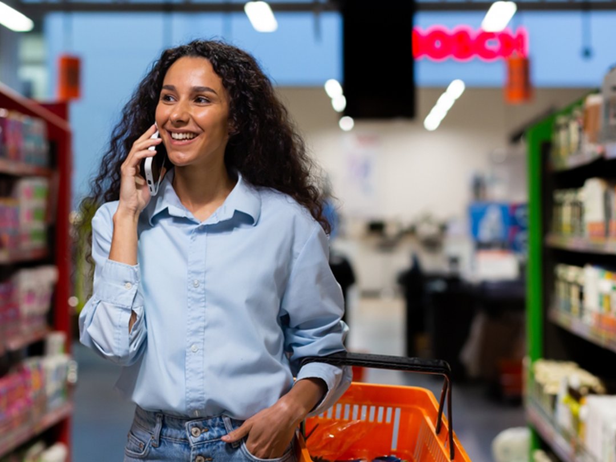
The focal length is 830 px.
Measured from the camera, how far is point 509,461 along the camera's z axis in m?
5.25

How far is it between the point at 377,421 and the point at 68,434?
3.54 meters

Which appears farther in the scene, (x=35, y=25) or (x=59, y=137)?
(x=35, y=25)

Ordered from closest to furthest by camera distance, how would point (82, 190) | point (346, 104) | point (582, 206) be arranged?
point (82, 190), point (582, 206), point (346, 104)

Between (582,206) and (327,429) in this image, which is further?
(582,206)

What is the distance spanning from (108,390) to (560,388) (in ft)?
16.3

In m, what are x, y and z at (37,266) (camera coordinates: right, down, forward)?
(-1.74, 0.23, 5.28)

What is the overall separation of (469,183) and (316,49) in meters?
4.59

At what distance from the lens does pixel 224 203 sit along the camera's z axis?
1.85m

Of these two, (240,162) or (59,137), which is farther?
(59,137)

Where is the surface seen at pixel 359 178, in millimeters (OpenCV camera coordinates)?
(1017, -1040, 16476)

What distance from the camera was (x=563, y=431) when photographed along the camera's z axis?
154 inches

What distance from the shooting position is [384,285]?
16893mm

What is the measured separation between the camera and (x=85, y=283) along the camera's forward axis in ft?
8.84

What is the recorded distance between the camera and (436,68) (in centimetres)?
1542

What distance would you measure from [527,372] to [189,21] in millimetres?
8907

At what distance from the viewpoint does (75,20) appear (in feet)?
40.2

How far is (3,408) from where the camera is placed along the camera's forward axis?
4.17 meters

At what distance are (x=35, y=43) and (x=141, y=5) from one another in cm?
186

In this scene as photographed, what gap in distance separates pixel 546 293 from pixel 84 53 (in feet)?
31.0

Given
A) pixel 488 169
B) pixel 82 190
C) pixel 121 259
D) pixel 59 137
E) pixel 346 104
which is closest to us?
pixel 121 259

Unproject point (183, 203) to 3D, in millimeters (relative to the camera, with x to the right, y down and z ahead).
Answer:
(-291, -65, 1928)

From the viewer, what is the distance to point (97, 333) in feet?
5.74
